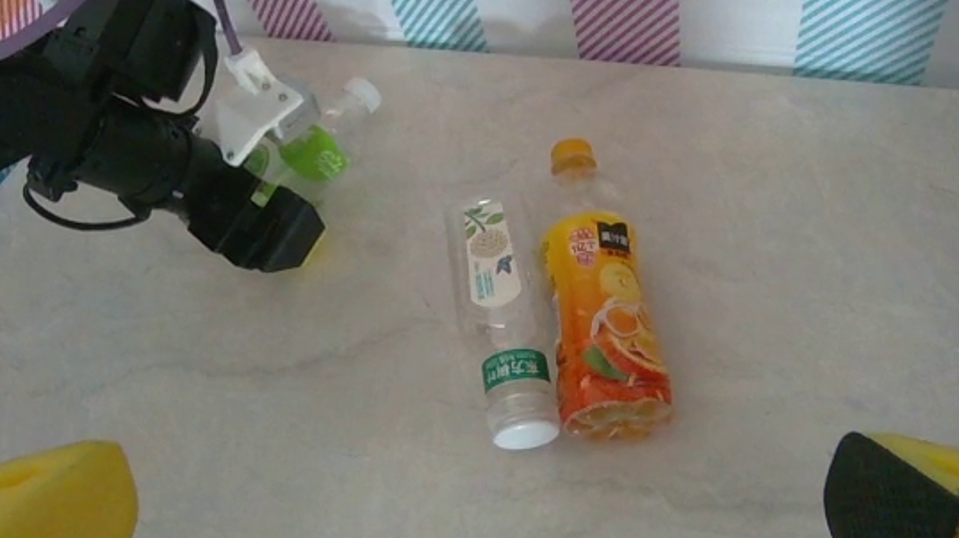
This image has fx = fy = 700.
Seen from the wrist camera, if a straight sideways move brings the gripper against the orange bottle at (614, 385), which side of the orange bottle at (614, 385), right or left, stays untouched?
right
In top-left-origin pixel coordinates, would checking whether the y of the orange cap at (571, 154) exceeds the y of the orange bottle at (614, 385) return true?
no
